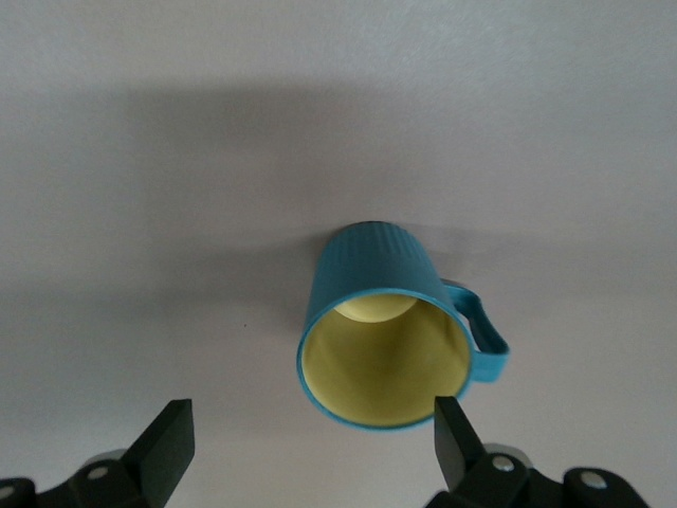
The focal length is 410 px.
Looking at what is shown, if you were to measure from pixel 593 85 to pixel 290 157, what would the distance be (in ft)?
0.563

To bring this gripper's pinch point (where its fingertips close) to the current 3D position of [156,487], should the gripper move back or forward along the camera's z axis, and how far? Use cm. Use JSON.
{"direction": "back", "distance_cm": 4.5}

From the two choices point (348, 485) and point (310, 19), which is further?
point (348, 485)

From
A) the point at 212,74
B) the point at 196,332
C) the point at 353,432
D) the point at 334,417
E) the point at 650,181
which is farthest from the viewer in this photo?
the point at 353,432

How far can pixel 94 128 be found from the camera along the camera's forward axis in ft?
0.760

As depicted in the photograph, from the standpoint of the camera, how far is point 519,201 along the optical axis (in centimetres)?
24.8

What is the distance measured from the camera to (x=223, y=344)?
0.961 ft

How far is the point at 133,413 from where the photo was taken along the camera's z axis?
32.1 cm

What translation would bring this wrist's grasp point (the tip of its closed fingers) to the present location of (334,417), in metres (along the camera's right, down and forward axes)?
(0.008, 0.019, 0.035)

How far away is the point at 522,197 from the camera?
247mm

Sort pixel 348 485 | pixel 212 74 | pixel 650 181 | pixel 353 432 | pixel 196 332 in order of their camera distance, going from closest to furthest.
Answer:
pixel 212 74
pixel 650 181
pixel 196 332
pixel 353 432
pixel 348 485

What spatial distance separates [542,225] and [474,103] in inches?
3.49

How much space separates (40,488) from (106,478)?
14.07 inches

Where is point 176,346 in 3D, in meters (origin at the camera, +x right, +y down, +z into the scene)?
(-0.119, 0.066, 0.294)

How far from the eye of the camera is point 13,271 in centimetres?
27.0

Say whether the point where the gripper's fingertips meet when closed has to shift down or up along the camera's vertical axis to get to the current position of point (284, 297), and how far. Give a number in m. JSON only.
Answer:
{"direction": "up", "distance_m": 0.031}

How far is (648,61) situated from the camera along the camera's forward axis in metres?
0.216

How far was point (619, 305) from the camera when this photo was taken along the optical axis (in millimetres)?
277

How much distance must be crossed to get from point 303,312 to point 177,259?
9.0 cm

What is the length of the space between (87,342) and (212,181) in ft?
0.521

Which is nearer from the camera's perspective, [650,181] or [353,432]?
[650,181]

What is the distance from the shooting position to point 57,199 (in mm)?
249

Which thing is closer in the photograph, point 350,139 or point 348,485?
point 350,139

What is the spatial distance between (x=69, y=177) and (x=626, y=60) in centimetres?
32.1

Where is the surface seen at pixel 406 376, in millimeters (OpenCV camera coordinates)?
(36, 67, 226)

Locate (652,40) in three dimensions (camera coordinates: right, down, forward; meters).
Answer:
(0.162, -0.112, 0.212)

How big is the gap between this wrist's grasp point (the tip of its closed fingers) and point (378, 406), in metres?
0.059
